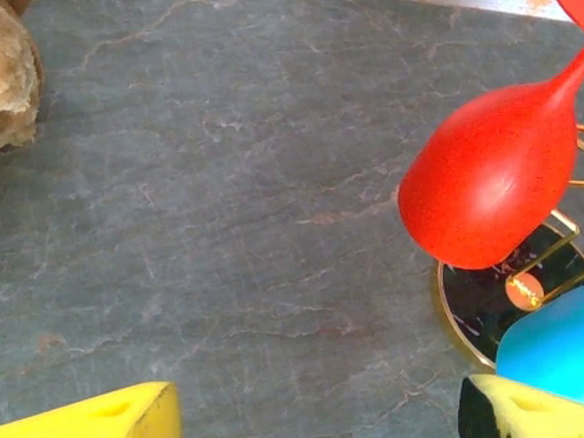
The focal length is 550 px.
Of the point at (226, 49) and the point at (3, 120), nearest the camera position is the point at (3, 120).
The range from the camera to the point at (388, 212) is 50.1 centimetres.
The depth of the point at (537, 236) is 48.7 centimetres.
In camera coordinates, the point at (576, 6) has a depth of 18.7 centimetres.
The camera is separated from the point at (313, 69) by 57.0 centimetres.
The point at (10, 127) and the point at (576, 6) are 41.6 centimetres apart.
